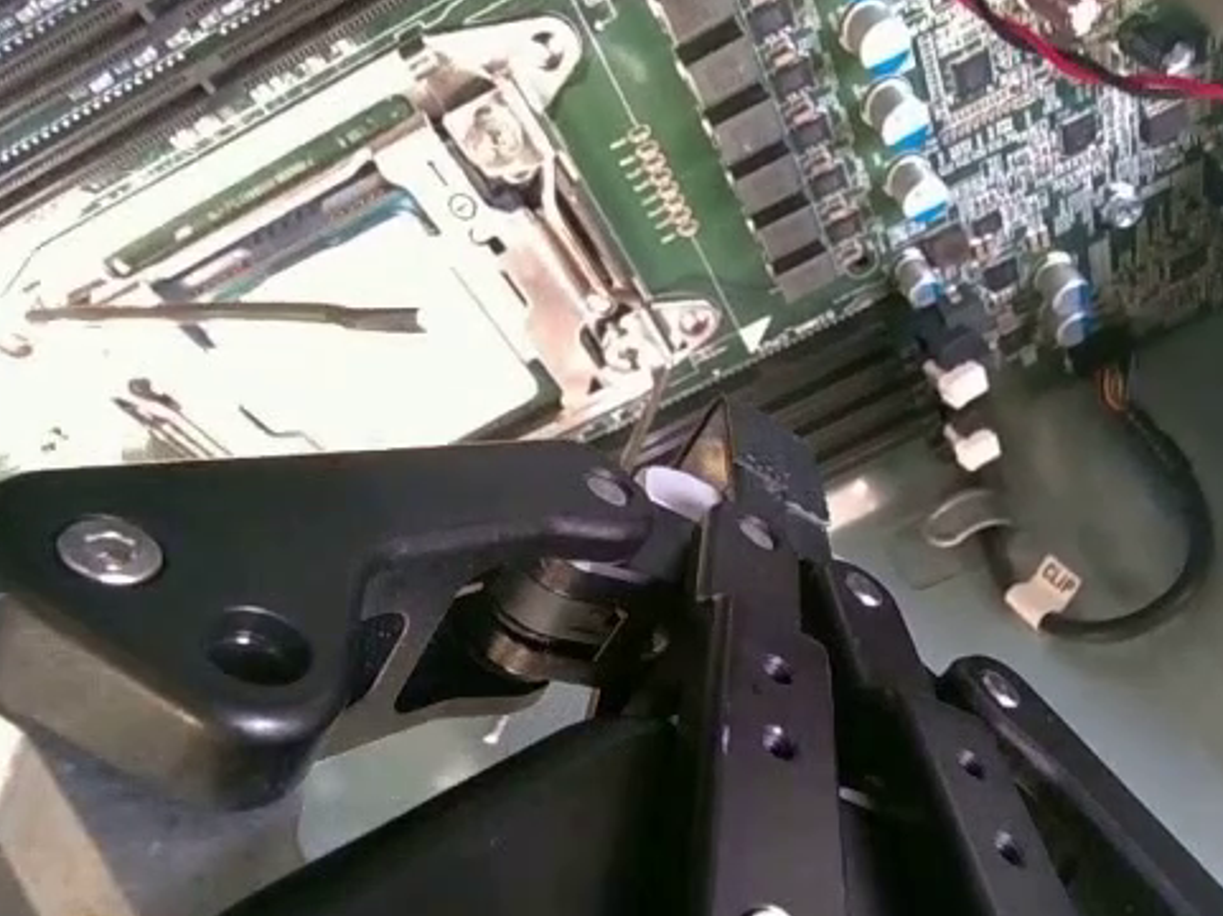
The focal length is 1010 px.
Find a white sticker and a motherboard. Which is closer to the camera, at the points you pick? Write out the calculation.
White sticker: pixel (1048, 589), depth ≈ 19.9 cm
Motherboard: pixel (268, 174), depth ≈ 14.2 cm
Comparison: 14.2 < 19.9
Answer: motherboard
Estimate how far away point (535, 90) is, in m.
0.14
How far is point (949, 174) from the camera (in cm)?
17.4
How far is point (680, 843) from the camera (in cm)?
7.1
